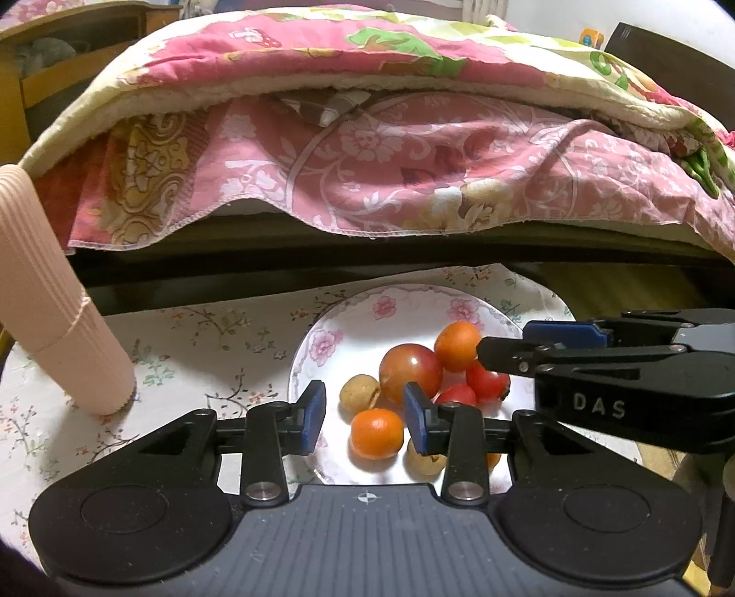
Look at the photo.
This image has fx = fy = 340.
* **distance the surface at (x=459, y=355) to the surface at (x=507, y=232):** 13 cm
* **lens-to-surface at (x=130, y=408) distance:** 21 cm
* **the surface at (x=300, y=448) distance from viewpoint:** 10 cm
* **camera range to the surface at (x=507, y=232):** 28 cm
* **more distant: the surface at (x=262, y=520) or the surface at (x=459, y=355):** the surface at (x=459, y=355)
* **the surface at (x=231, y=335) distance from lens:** 26 cm
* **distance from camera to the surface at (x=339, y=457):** 19 cm
